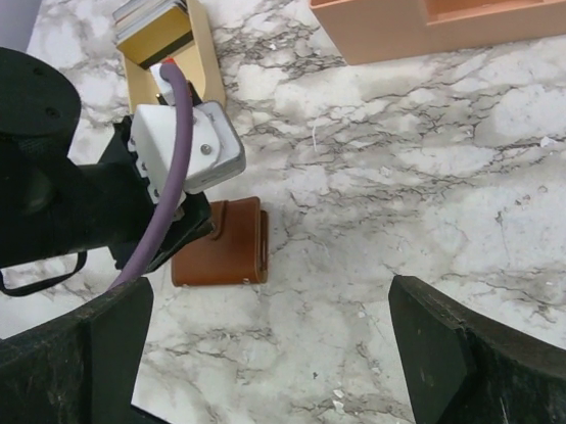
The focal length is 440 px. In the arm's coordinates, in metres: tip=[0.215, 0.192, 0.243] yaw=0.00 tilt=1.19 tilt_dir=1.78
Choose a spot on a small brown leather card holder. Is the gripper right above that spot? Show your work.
Small brown leather card holder: pixel (223, 258)
Spot straight below the gripper: (415, 319)
Gap right in the picture: about -0.171 m
Gap up in the picture: about 0.062 m
Picture right, in the arm's axes = (cos(yaw), sin(yaw)) = (cos(0.00), sin(0.00)) = (1.000, 0.000)
Picture up, in the arm's axes = (-sin(yaw), cos(yaw)) = (0.000, 1.000)
Move = gap right * picture right + gap up * picture up = -0.171 * (1.000, 0.000) + 0.062 * (0.000, 1.000) = (-0.171, 0.062) m
Target = tip + move = (0.215, 0.192) + (-0.171, 0.062) = (0.044, 0.254) m
Length of the move = sqrt((-0.171)^2 + 0.062^2) = 0.182 m
Lined up (within 0.02 m)? 0.182 >= 0.02, so no
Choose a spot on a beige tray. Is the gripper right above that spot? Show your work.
Beige tray: pixel (388, 20)
Spot straight below the gripper: (415, 319)
Gap right in the picture: about 0.011 m (measured parallel to the ground, though from here the point appears left of the landing spot)
Gap up in the picture: about 0.229 m
Picture right, in the arm's axes = (cos(yaw), sin(yaw)) = (cos(0.00), sin(0.00)) = (1.000, 0.000)
Picture up, in the arm's axes = (-sin(yaw), cos(yaw)) = (0.000, 1.000)
Move = gap right * picture right + gap up * picture up = 0.011 * (1.000, 0.000) + 0.229 * (0.000, 1.000) = (0.011, 0.229) m
Target = tip + move = (0.215, 0.192) + (0.011, 0.229) = (0.226, 0.421) m
Length of the move = sqrt(0.011^2 + 0.229^2) = 0.229 m
Lined up (within 0.02 m)? 0.229 >= 0.02, so no
